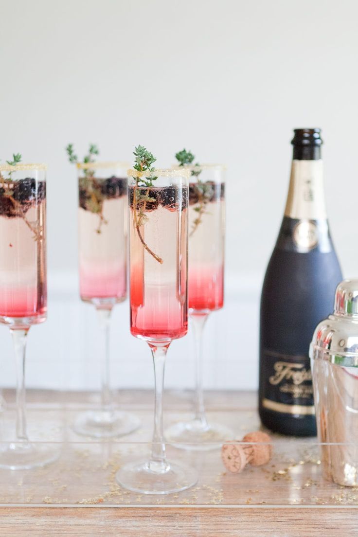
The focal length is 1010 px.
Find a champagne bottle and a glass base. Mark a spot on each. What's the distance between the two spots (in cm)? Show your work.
Champagne bottle: at (297, 294), depth ≈ 97.3 cm
Glass base: at (156, 477), depth ≈ 84.7 cm
Gap across the image ≈ 20.2 cm
Depth gap = 97.3 − 84.7 = 12.6 cm
Distance = √(gap across the image² + depth gap²) = √(20.2² + 12.6²) = 23.8 cm
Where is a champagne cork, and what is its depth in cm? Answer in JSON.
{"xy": [247, 452], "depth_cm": 86.5}
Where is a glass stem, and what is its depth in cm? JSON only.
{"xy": [157, 413], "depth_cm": 84.9}
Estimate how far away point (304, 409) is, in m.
0.95
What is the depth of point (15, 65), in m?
1.27
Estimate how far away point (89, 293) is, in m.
1.00
